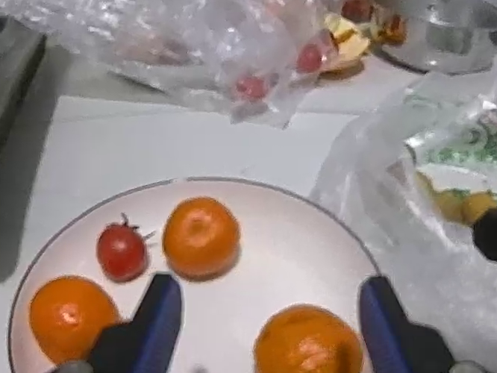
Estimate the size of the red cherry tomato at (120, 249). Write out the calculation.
Physical size ~ 3.2 cm
Edge pixels: (110, 224), (133, 279)
Apparent size = sqrt((133 - 110)**2 + (279 - 224)**2) = 60 px
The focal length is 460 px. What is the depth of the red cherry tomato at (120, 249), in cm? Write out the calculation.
Distance from the camera = focal length * physical size / apparent size = 460 * 3.2 / 60 = 24.5 cm
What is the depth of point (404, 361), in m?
0.082
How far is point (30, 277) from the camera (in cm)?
20.5
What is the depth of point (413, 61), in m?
0.468
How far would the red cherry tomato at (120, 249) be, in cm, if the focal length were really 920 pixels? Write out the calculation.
Distance from the camera = focal length * physical size / apparent size = 920 * 3.2 / 60 = 49.1 cm
